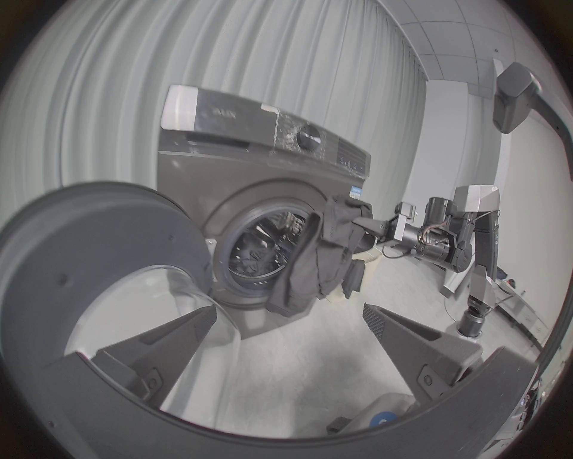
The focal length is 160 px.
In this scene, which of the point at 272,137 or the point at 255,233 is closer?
the point at 272,137

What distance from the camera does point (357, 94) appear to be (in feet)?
3.047

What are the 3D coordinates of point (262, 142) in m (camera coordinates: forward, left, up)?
(0.278, 0.048, 0.169)

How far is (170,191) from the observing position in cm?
24.3

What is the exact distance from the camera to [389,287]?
1.186m

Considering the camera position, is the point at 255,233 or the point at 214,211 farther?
the point at 255,233

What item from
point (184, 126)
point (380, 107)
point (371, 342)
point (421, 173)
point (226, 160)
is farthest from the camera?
point (421, 173)

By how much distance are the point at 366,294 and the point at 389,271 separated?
613mm

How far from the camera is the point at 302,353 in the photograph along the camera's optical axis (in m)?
0.593

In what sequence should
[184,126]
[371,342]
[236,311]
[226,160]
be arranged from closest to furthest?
[184,126] < [226,160] < [236,311] < [371,342]

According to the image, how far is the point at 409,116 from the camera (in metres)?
1.375

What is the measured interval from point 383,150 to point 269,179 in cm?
165.6

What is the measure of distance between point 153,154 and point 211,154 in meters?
0.109

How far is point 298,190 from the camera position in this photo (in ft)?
1.300

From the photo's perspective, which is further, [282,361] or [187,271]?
[282,361]

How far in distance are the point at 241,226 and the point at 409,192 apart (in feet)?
8.654

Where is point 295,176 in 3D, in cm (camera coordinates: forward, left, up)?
(35.8, -1.9, 12.6)

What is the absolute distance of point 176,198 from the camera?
254 millimetres

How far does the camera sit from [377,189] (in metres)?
1.621

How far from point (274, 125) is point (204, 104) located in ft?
0.460

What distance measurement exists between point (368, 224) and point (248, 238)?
0.593m

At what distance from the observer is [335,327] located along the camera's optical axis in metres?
0.752

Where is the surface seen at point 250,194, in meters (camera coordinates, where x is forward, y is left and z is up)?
(0.336, 0.082, 0.078)
